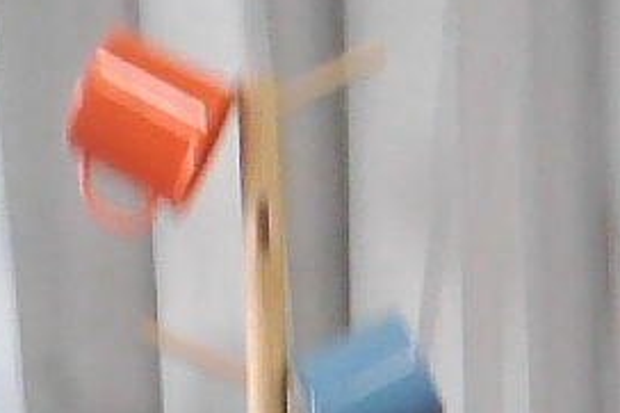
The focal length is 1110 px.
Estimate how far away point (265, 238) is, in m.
0.596
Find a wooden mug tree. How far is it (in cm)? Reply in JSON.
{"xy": [267, 359], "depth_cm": 60.3}
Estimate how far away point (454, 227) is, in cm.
73.7
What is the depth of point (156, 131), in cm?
57.6
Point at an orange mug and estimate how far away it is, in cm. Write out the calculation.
Location: (147, 119)
Endpoints: (74, 106), (200, 170)
Span in the image = √((200 - 74)² + (170 - 106)²) = 141 px
Physical span ≈ 7.5 cm
Distance from the camera = focal length · physical span / span in the image = 1110 · 7.5 / 141 = 59.0 cm
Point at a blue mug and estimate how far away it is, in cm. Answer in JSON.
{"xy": [372, 402], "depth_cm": 58.6}
